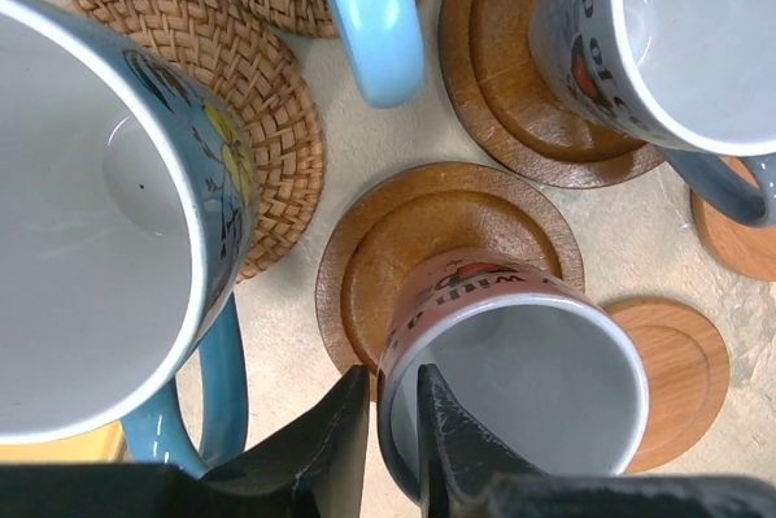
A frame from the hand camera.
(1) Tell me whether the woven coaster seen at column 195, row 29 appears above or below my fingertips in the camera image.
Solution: above
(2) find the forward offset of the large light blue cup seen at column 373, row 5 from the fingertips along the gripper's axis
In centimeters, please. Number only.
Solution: 1.2
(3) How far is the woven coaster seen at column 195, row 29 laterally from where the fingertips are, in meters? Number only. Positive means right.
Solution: -0.068
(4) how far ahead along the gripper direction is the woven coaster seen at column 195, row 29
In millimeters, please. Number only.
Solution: 99
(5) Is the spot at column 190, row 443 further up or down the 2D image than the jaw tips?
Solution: down
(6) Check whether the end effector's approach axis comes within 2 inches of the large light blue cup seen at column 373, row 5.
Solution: no
